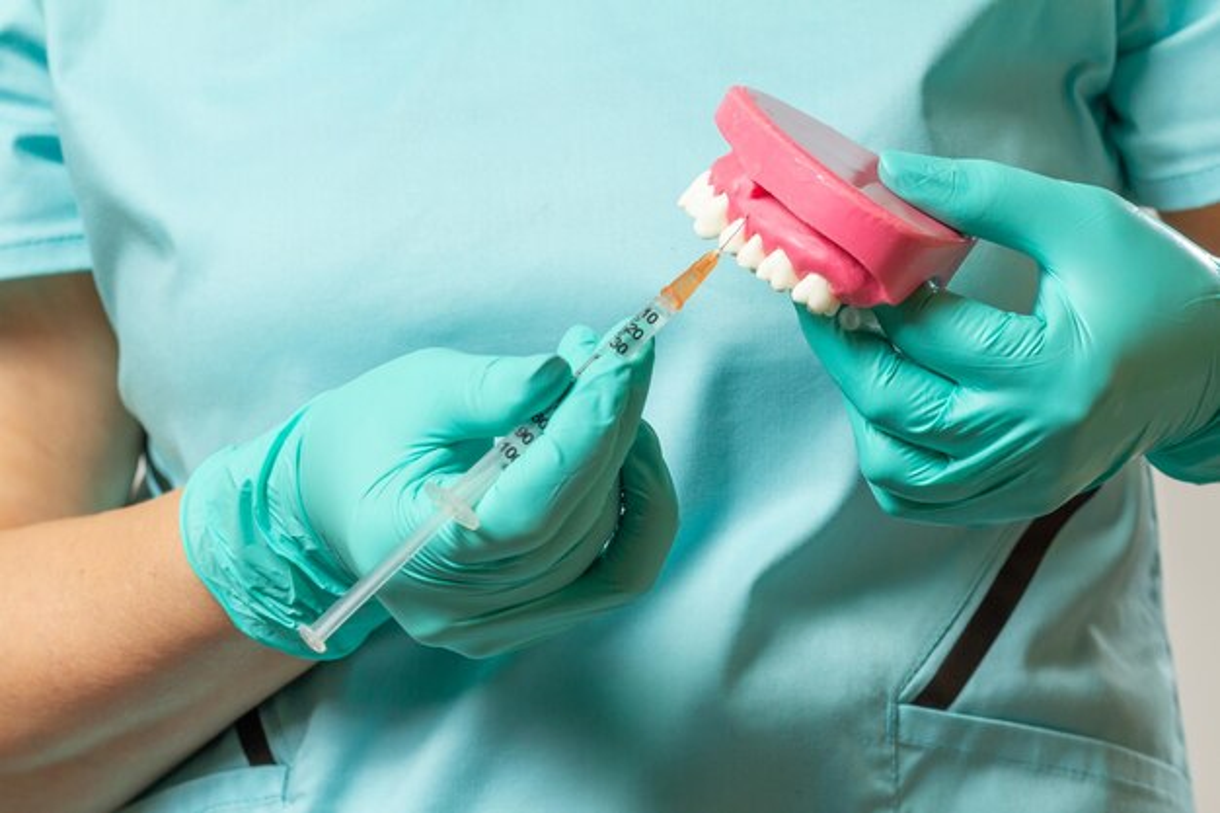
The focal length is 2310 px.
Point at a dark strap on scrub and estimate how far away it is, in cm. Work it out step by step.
Location: (996, 605)
Opposite edges: (928, 706), (1092, 490)
Size in the image = √((1092 - 928)² + (706 - 490)²) = 271 px
Physical size ≈ 9.6 cm
Depth = focal length · physical size / size in the image = 2310 · 9.6 / 271 = 81.8 cm
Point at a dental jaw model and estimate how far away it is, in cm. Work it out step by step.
Location: (815, 211)
Opposite edges: (722, 156), (944, 281)
Size in the image = √((944 - 722)² + (281 - 156)²) = 255 px
Physical size ≈ 7.4 cm
Depth = focal length · physical size / size in the image = 2310 · 7.4 / 255 = 67.0 cm
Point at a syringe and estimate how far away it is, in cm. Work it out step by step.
Location: (507, 455)
Opposite edges: (308, 642), (729, 236)
Size in the image = √((729 - 308)² + (642 - 236)²) = 585 px
Physical size ≈ 17.9 cm
Depth = focal length · physical size / size in the image = 2310 · 17.9 / 585 = 70.7 cm
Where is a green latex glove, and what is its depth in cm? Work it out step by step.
Location: (377, 500)
Opposite edges: (186, 542), (665, 468)
Size in the image = √((665 - 186)² + (542 - 468)²) = 485 px
Physical size ≈ 15.3 cm
Depth = focal length · physical size / size in the image = 2310 · 15.3 / 485 = 72.9 cm
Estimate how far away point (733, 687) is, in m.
0.779
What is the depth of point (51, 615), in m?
0.817
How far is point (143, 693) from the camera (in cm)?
80.5
